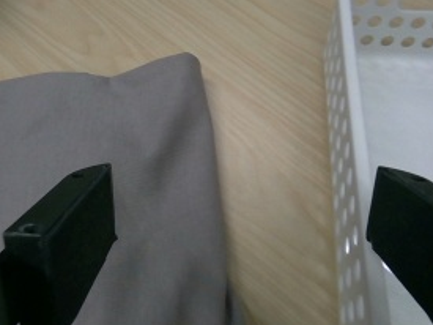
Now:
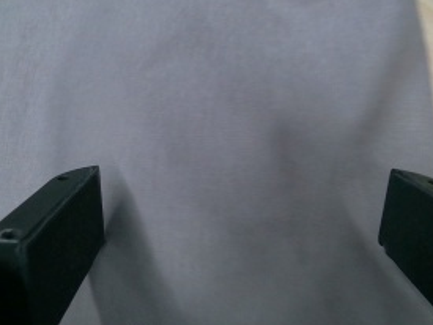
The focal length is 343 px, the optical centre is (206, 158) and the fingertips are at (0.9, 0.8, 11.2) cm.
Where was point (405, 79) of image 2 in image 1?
[191, 127]
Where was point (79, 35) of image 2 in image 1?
out of view
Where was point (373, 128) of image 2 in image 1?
[168, 159]
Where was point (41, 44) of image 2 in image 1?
out of view
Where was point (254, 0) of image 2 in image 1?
[101, 87]
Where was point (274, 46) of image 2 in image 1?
[111, 115]
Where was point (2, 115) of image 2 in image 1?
out of view
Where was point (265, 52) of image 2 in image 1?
[104, 120]
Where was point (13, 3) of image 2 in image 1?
out of view
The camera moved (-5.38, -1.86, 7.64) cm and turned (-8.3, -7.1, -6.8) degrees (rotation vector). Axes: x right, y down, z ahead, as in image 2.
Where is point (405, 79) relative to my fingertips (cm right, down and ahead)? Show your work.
Same point in image 1: (191, 127)
Lens distortion: small
Without the rotation = (191, 127) rotated by (8.3, 7.1, 6.8) degrees = (241, 77)
Shift in x = 241 − 405 = -164 px
Pixels from centre = 241 − 206 = 35 px
Depth = (focal length × move right − pixels from centre × move ahead) ÷ shift = (343 × (-5.38) − 35 × 7.64) ÷ (-164) = (-1845.34 − 267.4) ÷ (-164) = -2112.74 ÷ (-164) = 12.9 cm
Right of the camera = (x − centre x) × depth ÷ focal length = (405 − 206) × 12.9 ÷ 343 = 7.5 cm
Down from the camera = (y − centre y) × depth ÷ focal length = (79 − 158) × 12.9 ÷ 343 = -3.0 cm
From the fingertips = (right, down, depth) − fingertips = (7.5, -3.0, 12.9) − (0.9, 0.8, 11.2) = (6.6, -3.8, 1.7) cm
Would the fingertips close on that exact spot? no
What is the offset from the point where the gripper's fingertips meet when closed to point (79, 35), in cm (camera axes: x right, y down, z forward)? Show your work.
Same point in image 1: out of view, so can't triangulate
Depth by eye ≈ 14.9 cm
Right of the camera = (x − centre x) × depth ÷ focal length = (79 − 206) × 14.9 ÷ 343 = -5.5 cm
Down from the camera = (y − centre y) × depth ÷ focal length = (35 − 158) × 14.9 ÷ 343 = -5.3 cm
From the fingertips = (right, down, depth) − fingertips = (-5.5, -5.3, 14.9) − (0.9, 0.8, 11.2) = (-6.4, -6.1, 3.7) cm
Would the fingertips close on that exact spot? no
